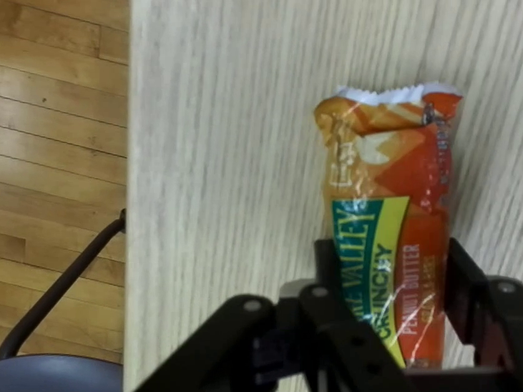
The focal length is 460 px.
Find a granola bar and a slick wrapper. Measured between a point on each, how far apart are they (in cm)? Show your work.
Granola bar: pixel (387, 168), depth ≈ 14.2 cm
Slick wrapper: pixel (424, 235), depth ≈ 14.8 cm
Offset across the image ≈ 2.4 cm
Depth offset = 14.8 - 14.2 = 0.6 cm
Straight-line distance = sqrt(offset across the image^2 + depth offset^2) = sqrt(2.4^2 + 0.6^2) = 2.5 cm
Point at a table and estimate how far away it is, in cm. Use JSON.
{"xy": [224, 187], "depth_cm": 17.3}
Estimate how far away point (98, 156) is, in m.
1.03
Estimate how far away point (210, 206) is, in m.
0.17
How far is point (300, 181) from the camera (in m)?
0.17
